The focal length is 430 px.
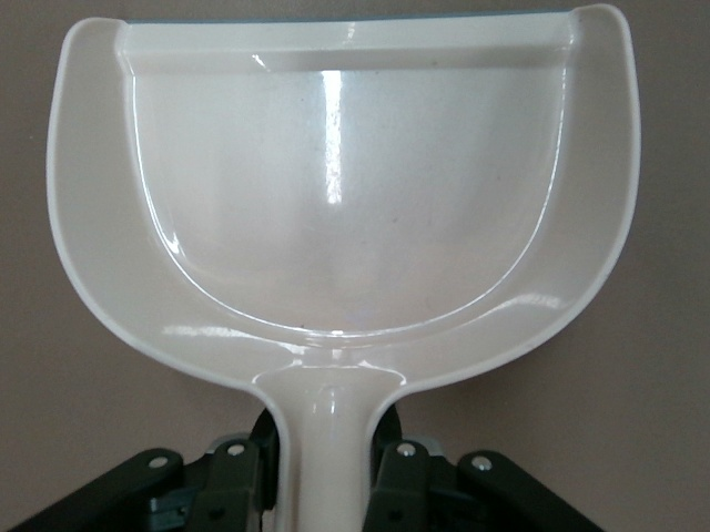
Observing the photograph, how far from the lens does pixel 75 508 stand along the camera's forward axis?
0.306 feet

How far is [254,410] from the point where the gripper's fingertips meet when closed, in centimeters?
6.2

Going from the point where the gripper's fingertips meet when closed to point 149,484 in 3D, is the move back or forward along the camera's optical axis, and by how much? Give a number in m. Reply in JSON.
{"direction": "back", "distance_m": 0.063}

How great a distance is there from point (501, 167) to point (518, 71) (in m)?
0.045

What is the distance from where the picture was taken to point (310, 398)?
14.3cm

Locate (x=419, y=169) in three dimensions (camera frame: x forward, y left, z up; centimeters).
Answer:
(19.8, -2.8, 4.7)

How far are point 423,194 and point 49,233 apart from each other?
185 millimetres

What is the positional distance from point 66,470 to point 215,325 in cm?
12.0

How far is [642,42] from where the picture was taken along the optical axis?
0.207 metres

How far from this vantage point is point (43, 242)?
211mm

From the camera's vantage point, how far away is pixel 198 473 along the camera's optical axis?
4.47 inches

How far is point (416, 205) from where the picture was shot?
0.652 feet

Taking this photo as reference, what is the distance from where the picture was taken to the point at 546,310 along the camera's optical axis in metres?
0.158

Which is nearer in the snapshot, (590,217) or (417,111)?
(590,217)

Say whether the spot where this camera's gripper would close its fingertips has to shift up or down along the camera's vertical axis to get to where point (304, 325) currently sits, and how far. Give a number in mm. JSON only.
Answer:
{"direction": "up", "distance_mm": 38}

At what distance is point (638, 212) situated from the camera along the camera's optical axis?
0.208m

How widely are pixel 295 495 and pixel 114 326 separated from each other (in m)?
0.081

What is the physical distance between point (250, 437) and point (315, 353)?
0.050 m

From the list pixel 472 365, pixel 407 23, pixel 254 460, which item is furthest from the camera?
pixel 407 23

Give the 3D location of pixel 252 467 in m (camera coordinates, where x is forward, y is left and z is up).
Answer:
(0.109, 0.027, -0.050)

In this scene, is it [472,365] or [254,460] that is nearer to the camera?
[254,460]

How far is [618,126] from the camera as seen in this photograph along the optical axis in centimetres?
18.3

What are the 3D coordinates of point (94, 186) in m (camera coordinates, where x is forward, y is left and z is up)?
(0.178, 0.110, 0.035)

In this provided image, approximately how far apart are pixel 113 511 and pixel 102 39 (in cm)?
19.7

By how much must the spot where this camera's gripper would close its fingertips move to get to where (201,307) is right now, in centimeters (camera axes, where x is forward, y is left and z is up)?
(2.1, 5.8, 4.6)

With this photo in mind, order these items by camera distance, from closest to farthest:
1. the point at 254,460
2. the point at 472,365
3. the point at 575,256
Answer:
the point at 254,460, the point at 472,365, the point at 575,256

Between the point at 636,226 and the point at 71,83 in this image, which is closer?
the point at 71,83
